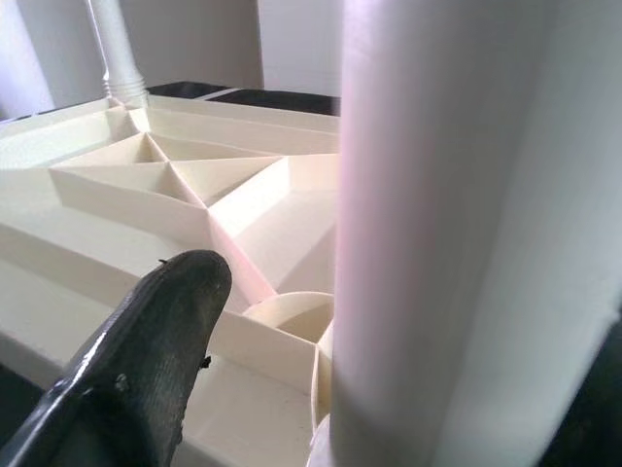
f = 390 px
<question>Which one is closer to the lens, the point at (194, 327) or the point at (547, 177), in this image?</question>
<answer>the point at (547, 177)</answer>
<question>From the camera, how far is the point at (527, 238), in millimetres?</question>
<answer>44 mm</answer>
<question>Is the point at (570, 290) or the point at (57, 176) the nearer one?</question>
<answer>the point at (570, 290)</answer>
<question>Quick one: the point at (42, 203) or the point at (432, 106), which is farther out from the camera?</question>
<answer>the point at (42, 203)</answer>
